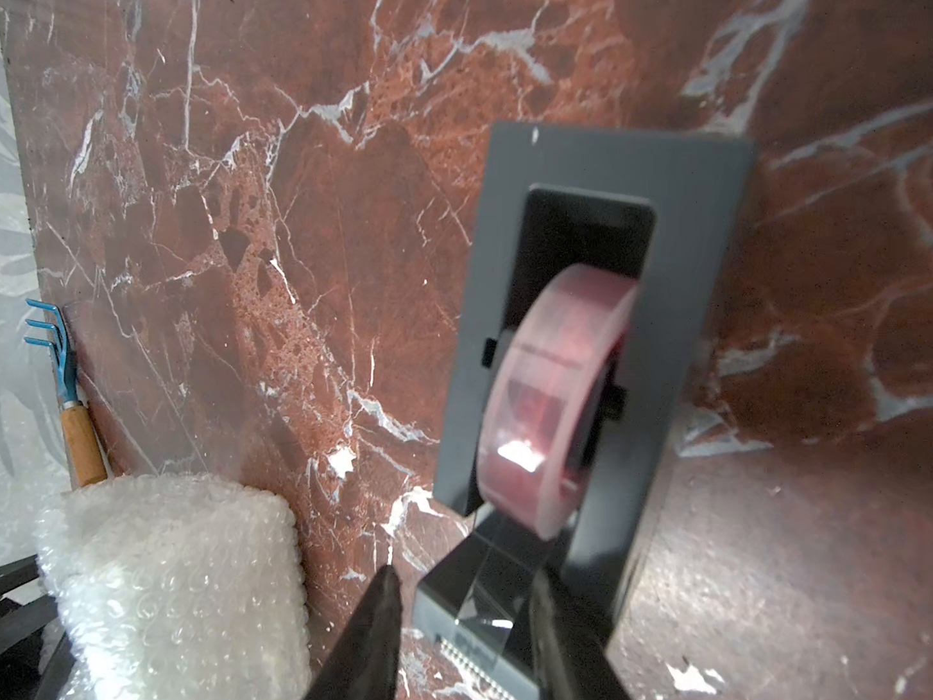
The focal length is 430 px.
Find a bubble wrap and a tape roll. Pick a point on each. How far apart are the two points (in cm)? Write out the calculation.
Bubble wrap: at (170, 560), depth ~ 18.8 cm
Tape roll: at (572, 329), depth ~ 7.2 cm
Gap in the image plane ~ 17.2 cm
Depth gap = 18.8 - 7.2 = 11.6 cm
Total distance = sqrt(gap in the image plane**2 + depth gap**2) = sqrt(17.2**2 + 11.6**2) = 20.7 cm
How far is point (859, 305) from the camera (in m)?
0.095
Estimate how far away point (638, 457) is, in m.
0.075
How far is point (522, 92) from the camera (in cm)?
13.4
